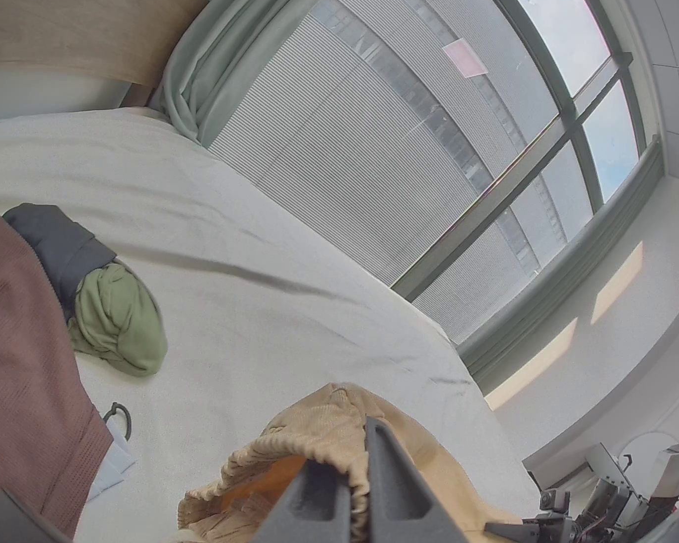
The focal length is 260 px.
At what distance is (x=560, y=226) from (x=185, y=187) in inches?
85.84

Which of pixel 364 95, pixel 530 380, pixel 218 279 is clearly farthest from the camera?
pixel 530 380

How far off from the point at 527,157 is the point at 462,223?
594mm

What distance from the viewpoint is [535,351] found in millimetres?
1643

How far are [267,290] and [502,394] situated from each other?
205.2 cm

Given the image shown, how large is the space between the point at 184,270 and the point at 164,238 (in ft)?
0.25

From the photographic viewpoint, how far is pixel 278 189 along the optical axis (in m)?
1.20

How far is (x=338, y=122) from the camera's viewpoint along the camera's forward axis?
1105 millimetres

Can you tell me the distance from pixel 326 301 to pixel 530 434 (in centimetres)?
189.7

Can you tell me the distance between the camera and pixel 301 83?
992mm

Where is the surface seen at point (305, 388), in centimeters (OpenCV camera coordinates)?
(-5.5, 18.6, 38.6)

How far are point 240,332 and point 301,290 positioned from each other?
25.5cm

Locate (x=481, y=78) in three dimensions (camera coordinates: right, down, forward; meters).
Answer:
(0.729, -1.032, 1.062)

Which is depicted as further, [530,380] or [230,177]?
[530,380]

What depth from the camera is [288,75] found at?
96.5cm

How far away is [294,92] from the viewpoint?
100.5cm

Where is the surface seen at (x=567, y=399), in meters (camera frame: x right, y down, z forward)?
(1.601, 0.887, 1.285)

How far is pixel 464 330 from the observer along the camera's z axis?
1743 mm

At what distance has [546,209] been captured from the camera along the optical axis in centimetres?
139.1

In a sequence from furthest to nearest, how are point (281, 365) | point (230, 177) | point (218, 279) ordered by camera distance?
point (230, 177), point (218, 279), point (281, 365)

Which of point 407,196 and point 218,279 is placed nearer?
point 218,279

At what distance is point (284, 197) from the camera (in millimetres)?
1227

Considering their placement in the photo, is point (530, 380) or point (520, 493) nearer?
point (520, 493)
